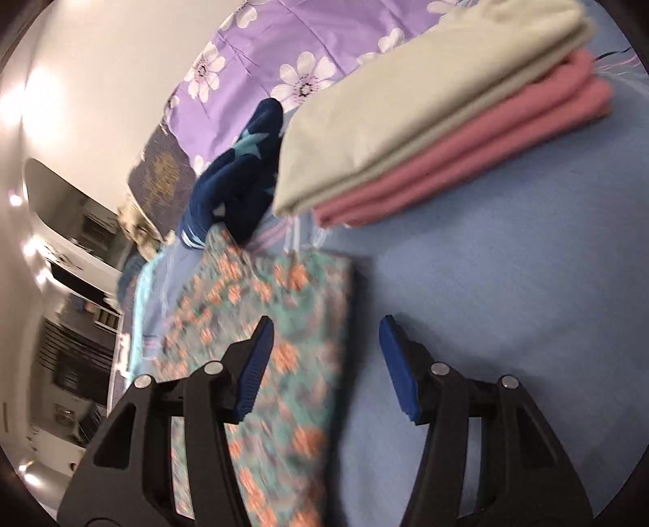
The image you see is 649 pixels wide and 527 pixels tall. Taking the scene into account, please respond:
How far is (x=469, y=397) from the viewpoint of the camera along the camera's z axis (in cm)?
6.1

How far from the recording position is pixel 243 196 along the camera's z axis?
27.2cm

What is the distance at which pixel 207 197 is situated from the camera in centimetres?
25.5

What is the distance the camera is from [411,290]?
0.111 metres

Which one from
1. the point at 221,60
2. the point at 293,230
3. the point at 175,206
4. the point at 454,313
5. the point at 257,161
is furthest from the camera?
the point at 175,206

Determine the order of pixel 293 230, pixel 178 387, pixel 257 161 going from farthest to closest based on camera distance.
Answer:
pixel 257 161, pixel 293 230, pixel 178 387

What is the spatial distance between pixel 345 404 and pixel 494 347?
0.074 meters

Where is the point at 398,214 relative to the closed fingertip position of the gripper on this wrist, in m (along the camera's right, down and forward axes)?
(0.040, -0.061, 0.007)

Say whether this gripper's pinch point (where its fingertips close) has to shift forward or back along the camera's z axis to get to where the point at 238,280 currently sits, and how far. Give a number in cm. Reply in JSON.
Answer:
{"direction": "forward", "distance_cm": 10.5}

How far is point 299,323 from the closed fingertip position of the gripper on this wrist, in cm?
2.3

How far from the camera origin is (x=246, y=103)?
2.324 ft

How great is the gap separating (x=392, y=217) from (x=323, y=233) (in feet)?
0.183

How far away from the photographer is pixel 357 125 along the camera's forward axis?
120 mm

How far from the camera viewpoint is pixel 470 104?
0.263 ft

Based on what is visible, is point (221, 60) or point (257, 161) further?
point (221, 60)

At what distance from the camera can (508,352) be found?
6.7 cm

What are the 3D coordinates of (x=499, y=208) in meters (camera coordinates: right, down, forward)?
(0.078, -0.022, 0.091)

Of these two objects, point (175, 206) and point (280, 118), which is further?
point (175, 206)

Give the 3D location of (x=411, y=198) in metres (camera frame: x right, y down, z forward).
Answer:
(0.044, -0.030, 0.118)

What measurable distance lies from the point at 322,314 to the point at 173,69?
1212 millimetres

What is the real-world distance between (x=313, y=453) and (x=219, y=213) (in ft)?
0.799

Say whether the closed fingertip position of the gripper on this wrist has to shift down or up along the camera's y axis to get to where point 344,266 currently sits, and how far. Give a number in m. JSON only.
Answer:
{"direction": "up", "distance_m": 0.031}

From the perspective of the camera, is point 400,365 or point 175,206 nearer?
point 400,365

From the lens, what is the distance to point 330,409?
0.342 ft

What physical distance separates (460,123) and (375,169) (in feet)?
0.155

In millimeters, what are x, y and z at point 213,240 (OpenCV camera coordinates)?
(-124, -19, 257)

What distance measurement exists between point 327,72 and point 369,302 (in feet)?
2.443
